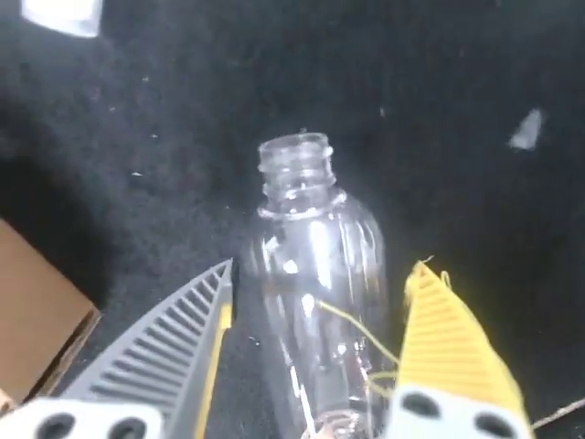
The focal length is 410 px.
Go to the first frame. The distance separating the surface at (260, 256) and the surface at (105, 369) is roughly 2 inches.
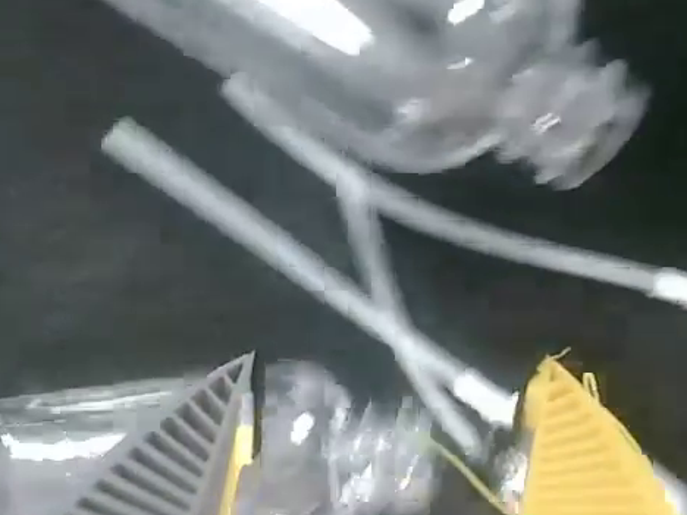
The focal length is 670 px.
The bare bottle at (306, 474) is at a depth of 7 inches.
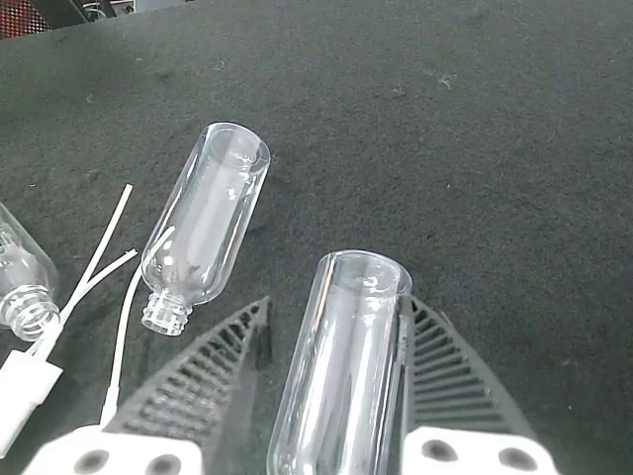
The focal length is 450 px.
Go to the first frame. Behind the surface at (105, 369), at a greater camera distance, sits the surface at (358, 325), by 1 inch.
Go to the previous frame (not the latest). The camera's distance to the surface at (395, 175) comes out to 6 inches.
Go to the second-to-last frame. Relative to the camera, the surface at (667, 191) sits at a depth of 5 inches.
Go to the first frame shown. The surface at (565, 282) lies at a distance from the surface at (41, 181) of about 7 inches.
